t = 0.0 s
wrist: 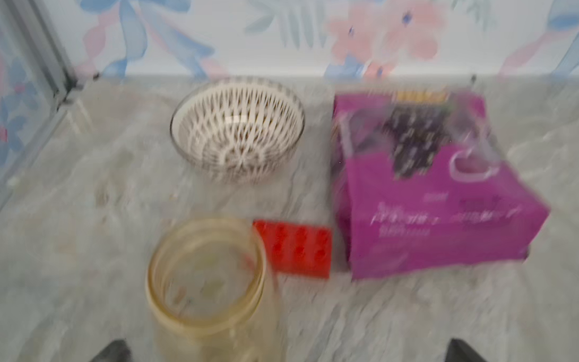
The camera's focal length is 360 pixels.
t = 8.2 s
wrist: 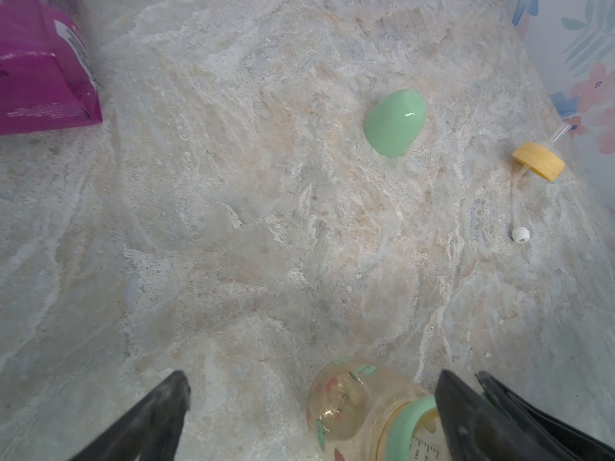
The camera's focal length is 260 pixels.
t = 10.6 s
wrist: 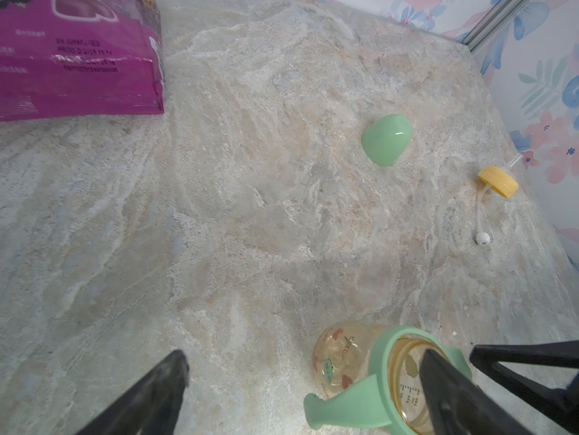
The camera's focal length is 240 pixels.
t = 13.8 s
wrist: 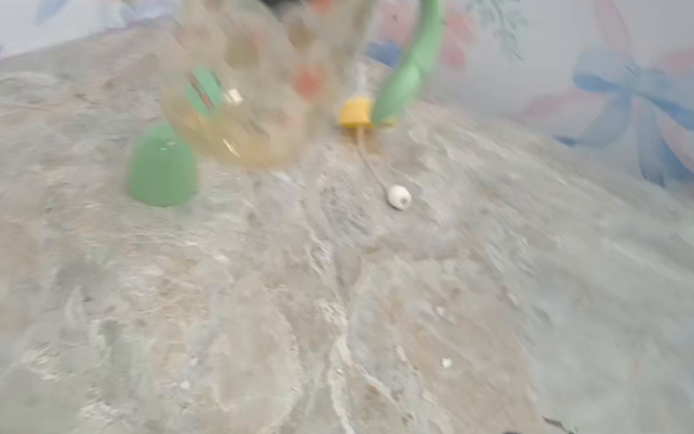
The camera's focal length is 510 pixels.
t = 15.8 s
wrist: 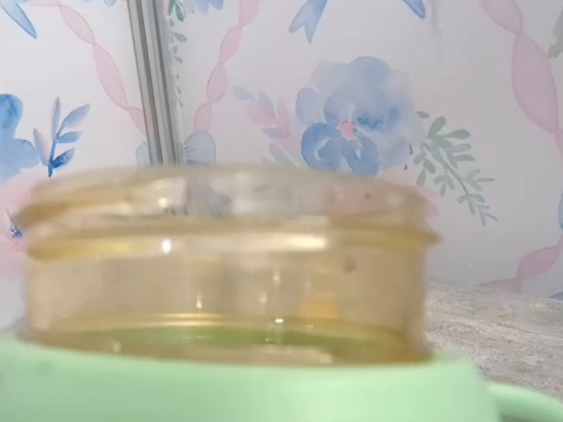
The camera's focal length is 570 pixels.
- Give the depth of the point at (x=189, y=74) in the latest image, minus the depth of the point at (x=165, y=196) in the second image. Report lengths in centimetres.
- 56.1 cm
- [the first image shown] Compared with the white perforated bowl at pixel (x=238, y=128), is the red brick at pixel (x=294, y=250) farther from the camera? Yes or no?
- No
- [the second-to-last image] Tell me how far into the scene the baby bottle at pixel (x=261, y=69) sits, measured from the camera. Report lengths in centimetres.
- 18.3 cm
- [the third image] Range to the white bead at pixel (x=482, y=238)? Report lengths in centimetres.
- 35.2 cm
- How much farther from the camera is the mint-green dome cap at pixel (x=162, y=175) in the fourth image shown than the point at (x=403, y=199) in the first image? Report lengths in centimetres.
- 16.2 cm
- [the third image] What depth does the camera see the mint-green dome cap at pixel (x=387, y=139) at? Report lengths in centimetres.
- 31.9 cm
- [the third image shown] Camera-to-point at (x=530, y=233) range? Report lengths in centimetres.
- 41.9 cm
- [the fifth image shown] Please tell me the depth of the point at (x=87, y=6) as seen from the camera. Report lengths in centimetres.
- 70.2 cm
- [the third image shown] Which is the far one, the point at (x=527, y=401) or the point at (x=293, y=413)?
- The point at (x=293, y=413)
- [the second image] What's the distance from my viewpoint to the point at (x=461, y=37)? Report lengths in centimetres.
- 42.1 cm
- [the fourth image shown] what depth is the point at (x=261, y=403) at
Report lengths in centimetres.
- 31.1 cm
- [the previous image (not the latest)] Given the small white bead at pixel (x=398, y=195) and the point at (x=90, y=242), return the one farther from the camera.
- The small white bead at pixel (x=398, y=195)
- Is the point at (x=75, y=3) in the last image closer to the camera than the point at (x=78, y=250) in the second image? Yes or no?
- No
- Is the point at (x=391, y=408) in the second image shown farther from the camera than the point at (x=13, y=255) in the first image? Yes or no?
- No
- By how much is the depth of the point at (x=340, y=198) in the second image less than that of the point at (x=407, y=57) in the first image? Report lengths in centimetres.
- 19.3 cm
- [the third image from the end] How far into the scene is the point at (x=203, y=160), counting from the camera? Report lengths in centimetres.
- 26.1 cm
